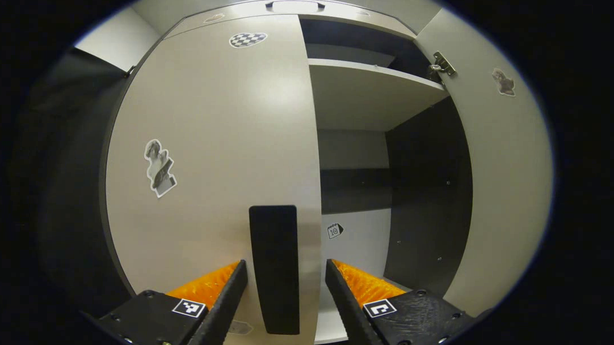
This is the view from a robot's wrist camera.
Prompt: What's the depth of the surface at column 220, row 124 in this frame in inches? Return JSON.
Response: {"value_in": 5.4}

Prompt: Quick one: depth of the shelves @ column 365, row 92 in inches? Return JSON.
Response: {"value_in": 9.5}

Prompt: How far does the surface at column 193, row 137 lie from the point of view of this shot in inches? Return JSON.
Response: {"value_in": 5.3}

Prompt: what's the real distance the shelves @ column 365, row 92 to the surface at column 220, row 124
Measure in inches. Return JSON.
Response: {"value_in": 8.4}

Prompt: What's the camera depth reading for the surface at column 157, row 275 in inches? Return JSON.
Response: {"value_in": 4.3}

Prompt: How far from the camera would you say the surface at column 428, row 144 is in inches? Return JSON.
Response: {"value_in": 11.4}

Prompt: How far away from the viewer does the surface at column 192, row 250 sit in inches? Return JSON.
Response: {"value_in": 4.8}

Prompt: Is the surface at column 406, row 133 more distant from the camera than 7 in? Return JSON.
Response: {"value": true}

